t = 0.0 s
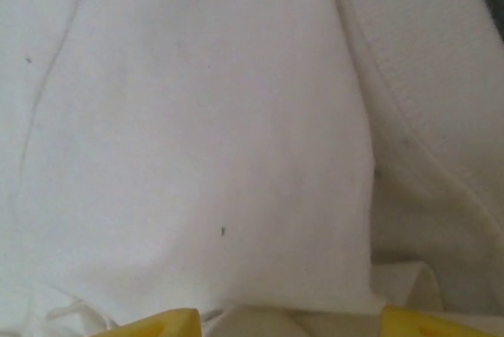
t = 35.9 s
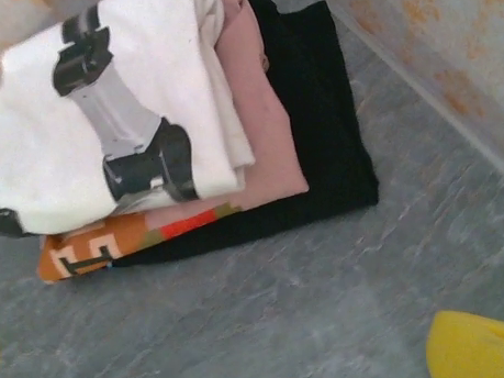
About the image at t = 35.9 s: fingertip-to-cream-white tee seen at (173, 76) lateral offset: Left by 27 mm
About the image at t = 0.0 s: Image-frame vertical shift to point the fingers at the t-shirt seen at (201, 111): Up
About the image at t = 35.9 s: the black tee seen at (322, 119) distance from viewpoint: 339 mm
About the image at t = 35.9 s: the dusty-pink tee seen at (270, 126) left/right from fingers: Right by 41 mm
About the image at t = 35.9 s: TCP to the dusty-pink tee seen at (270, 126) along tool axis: 212 mm
